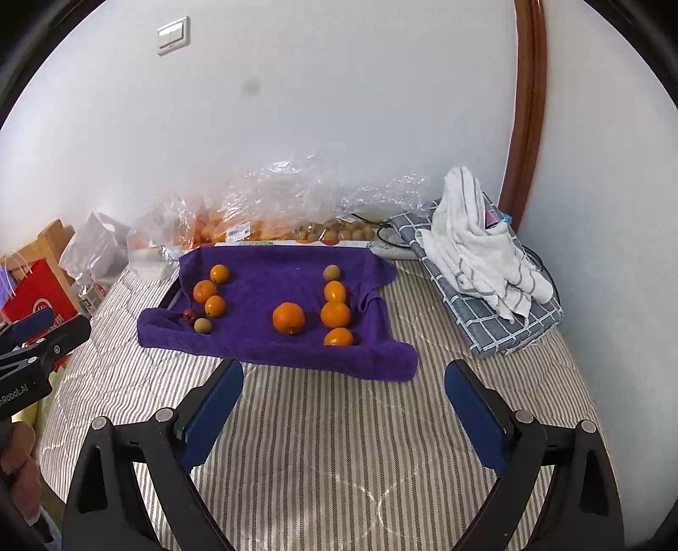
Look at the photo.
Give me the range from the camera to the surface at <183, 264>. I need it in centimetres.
I'd say 40.1 cm.

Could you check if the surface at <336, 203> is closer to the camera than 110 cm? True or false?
true

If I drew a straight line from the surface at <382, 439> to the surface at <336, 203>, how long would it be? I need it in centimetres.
It comes to 38.2 cm.

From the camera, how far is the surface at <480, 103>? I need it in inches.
About 16.1 in from the camera.

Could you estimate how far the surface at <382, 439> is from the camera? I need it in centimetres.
It's roughly 23.9 cm from the lens.

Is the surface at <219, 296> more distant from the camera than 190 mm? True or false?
true

